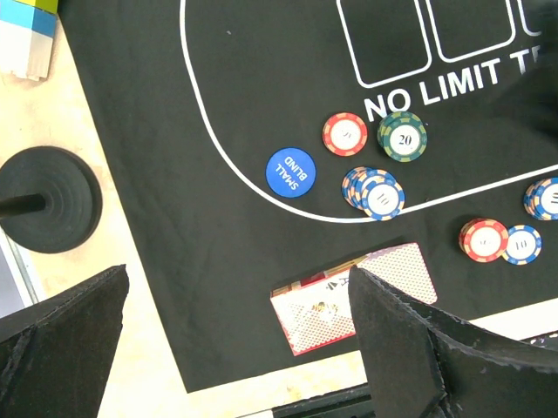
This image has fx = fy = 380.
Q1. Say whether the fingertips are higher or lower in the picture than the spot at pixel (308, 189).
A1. lower

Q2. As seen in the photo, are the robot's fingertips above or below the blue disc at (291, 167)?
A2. below

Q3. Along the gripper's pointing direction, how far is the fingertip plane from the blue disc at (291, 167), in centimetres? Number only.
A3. 19.6

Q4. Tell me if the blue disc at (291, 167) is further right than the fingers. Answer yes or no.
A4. yes

